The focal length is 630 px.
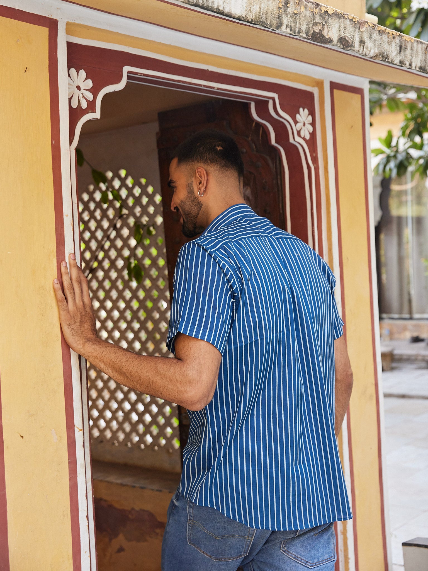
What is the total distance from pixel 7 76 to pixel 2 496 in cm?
114

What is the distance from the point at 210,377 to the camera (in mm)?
1612

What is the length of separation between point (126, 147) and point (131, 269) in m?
0.75

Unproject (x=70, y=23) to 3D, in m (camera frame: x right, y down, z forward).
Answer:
(-0.43, -0.79, 1.88)

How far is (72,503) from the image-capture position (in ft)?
6.11

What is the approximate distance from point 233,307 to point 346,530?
1.64 metres

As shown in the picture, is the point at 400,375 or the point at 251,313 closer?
the point at 251,313

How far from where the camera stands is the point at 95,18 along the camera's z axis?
194 centimetres

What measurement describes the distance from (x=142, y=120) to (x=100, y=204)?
2.19 feet

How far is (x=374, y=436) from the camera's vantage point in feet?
10.0

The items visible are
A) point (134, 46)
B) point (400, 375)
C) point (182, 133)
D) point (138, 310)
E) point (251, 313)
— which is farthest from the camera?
point (400, 375)

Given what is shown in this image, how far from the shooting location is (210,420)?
5.76 ft

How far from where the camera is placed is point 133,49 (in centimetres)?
211

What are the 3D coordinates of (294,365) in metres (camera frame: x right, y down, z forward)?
(0.23, 0.23, 1.77)

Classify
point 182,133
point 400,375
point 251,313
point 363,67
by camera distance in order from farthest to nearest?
point 400,375 > point 182,133 > point 363,67 > point 251,313

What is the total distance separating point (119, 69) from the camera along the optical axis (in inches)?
81.3

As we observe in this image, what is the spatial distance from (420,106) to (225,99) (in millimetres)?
4784

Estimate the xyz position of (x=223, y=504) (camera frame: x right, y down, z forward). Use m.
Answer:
(0.03, 0.60, 1.71)

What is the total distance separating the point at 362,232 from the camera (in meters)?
3.05

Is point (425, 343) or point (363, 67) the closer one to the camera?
point (363, 67)

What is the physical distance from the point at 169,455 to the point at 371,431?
1295mm

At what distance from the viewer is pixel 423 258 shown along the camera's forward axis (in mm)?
12078

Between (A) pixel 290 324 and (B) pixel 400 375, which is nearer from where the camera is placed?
(A) pixel 290 324
